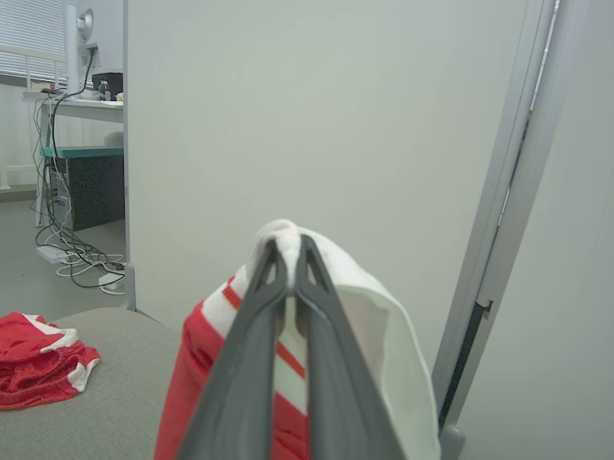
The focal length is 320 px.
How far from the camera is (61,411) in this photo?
1.188 ft

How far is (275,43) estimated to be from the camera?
64.6 centimetres

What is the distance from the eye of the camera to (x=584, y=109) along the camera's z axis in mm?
430

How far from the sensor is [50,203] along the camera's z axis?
1.844 m

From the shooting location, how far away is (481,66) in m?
0.481

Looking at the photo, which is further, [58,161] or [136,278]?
[58,161]

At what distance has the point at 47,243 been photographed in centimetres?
175.0

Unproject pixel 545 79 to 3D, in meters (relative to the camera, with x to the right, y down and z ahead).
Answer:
(0.344, -0.217, 0.448)

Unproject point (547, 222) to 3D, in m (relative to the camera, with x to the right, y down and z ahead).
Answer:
(0.360, -0.011, 0.474)

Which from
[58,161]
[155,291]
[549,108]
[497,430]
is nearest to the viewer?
[549,108]

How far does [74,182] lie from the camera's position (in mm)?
1754

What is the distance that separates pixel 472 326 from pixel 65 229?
2.174 m

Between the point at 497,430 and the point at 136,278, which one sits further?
the point at 136,278

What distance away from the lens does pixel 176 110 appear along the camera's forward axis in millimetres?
826

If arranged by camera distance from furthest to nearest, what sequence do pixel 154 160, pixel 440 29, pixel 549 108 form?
1. pixel 154 160
2. pixel 440 29
3. pixel 549 108

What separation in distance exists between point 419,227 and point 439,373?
11.18 inches

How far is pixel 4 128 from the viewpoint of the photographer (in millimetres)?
2347

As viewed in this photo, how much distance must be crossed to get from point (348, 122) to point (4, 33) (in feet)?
10.305

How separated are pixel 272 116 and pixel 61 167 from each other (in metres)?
1.685

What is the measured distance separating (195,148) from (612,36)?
0.814m

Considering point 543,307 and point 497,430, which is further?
point 497,430

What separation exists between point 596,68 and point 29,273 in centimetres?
205.2

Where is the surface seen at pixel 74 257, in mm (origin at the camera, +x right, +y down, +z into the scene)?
(-1253, 146, 1616)
